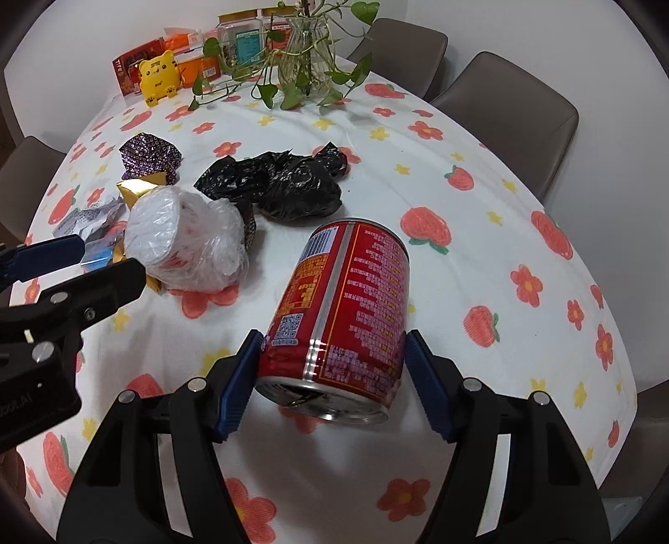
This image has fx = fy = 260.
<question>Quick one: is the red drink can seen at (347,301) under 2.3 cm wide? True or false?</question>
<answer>False.</answer>
